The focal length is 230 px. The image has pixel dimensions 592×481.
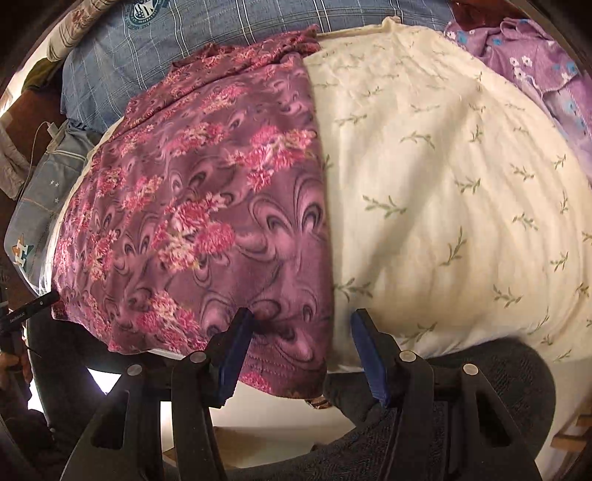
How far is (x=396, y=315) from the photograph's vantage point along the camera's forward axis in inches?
4.61

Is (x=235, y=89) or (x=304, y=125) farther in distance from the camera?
(x=235, y=89)

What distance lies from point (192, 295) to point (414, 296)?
13.6 cm

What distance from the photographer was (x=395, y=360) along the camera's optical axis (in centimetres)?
7.0

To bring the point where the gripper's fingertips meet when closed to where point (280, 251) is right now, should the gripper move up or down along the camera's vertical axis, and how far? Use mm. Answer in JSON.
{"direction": "up", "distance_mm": 38}

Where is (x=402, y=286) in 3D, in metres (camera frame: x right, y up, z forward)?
(0.059, -0.018, 0.116)

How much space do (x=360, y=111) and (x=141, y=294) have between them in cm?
22.6

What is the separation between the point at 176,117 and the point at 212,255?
0.732ft

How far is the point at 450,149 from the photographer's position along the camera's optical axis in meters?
0.12

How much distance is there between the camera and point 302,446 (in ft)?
1.63

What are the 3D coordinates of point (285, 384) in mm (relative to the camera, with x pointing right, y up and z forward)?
(-6, -72, 110)

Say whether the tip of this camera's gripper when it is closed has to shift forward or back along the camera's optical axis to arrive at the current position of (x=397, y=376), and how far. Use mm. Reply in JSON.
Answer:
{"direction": "back", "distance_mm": 64}

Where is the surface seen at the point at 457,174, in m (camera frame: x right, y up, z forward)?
(0.109, 0.053, 0.120)

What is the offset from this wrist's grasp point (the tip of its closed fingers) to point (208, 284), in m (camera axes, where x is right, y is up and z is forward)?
(-0.056, 0.017, 0.003)

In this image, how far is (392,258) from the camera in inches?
4.63

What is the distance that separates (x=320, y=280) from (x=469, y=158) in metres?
0.14

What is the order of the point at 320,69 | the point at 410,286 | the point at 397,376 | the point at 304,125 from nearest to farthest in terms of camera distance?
1. the point at 397,376
2. the point at 410,286
3. the point at 304,125
4. the point at 320,69

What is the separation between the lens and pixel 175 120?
0.720 feet

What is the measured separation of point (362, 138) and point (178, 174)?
14.7 centimetres

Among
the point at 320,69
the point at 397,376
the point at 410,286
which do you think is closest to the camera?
the point at 397,376

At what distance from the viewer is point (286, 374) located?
4.34 inches

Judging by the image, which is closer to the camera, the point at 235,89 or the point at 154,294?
the point at 154,294

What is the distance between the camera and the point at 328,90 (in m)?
0.17

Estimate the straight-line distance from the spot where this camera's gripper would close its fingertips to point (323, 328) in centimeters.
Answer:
2.2

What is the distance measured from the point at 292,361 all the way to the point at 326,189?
100mm

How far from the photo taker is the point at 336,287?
12.0 centimetres

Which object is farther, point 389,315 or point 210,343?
point 389,315
